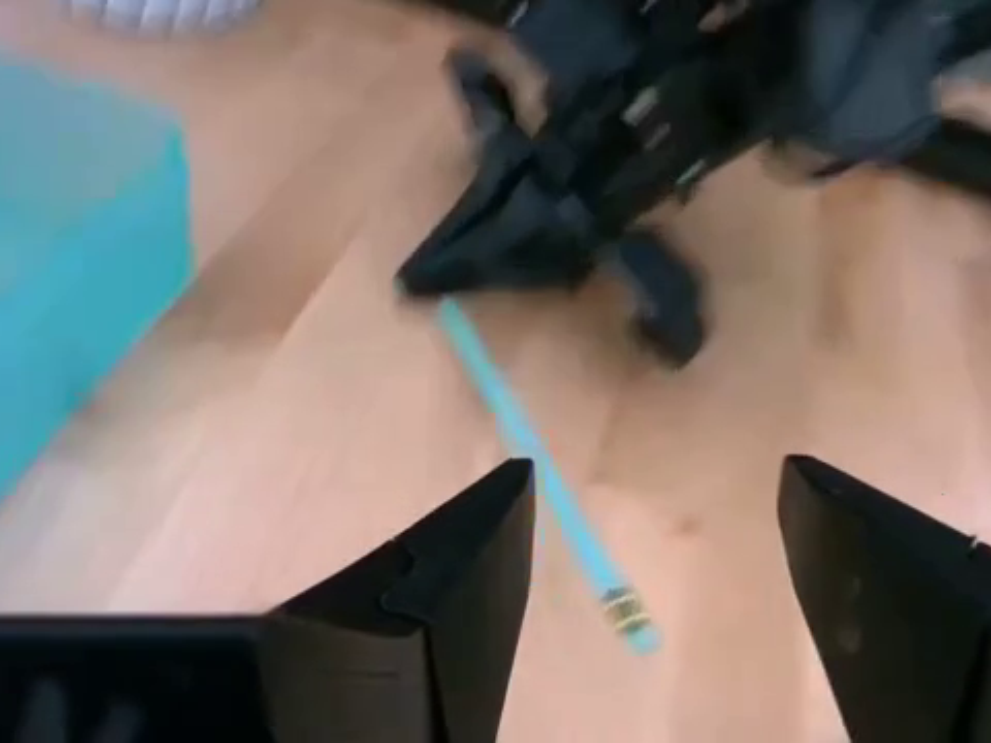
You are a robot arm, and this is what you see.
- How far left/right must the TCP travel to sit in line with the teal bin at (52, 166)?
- Left by 0.234 m
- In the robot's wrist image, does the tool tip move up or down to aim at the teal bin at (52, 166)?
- Up
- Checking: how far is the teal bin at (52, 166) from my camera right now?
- ~0.277 m
